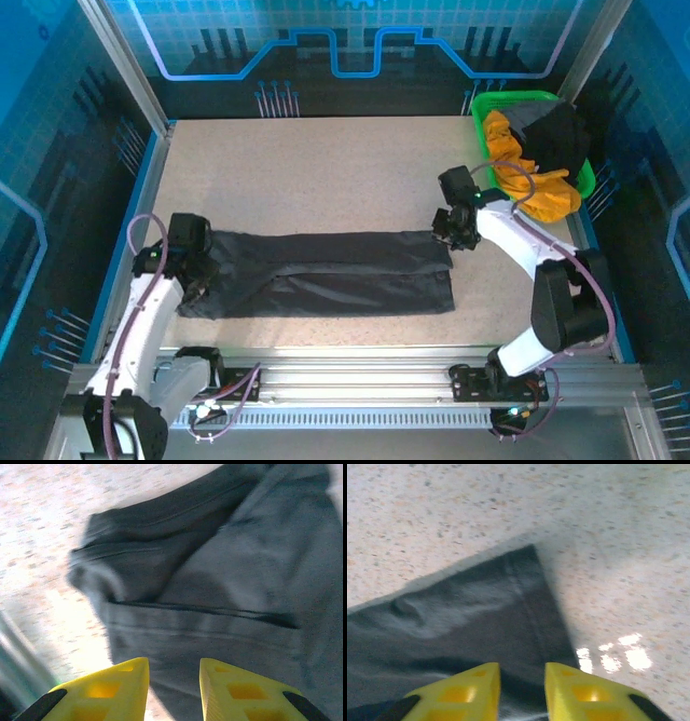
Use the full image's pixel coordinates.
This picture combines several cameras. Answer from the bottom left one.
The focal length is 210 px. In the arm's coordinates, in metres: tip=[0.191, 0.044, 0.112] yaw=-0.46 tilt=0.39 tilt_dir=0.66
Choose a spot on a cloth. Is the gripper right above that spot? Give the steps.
Cloth: at (241, 571)
Where the gripper would land: (158, 625)
Error right in the image ~ 0.069 m
Error up in the image ~ 0.041 m
Image right, in the arm's axes = (cos(yaw), sin(yaw)) = (cos(-0.46), sin(-0.46)) = (0.896, -0.444)
Image up, in the arm's axes = (-sin(yaw), cos(yaw)) = (0.444, 0.896)
Move = error right * image right + error up * image up = 0.069 * (0.896, -0.444) + 0.041 * (0.444, 0.896) = (0.080, 0.006) m
Target = tip + move = (0.191, 0.044) + (0.080, 0.006) = (0.271, 0.050) m
Length of the move = sqrt(0.080**2 + 0.006**2) = 0.080 m
Lined up (within 0.02 m)? 0.080 >= 0.02, so no
